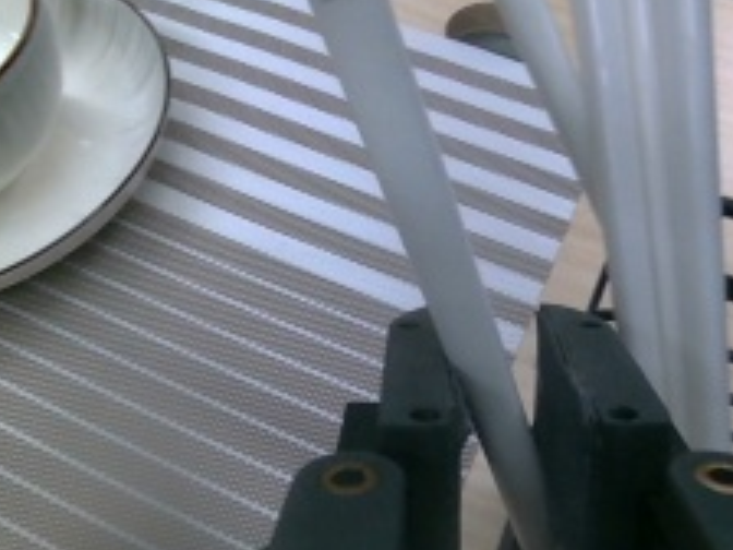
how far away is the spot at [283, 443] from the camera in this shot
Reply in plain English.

Depth: 9.7 inches.

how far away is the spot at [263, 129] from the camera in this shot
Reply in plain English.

Depth: 12.9 inches.

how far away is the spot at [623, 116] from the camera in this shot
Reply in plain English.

Depth: 4.3 inches.

